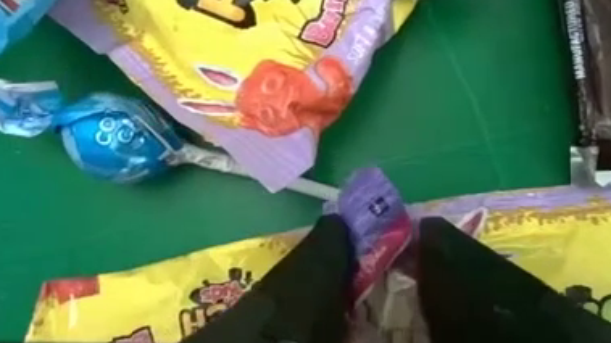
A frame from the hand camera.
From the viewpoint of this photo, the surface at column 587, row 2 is 10.3 cm away.
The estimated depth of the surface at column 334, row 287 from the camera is 7.5 cm.
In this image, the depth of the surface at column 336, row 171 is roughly 11.7 cm.
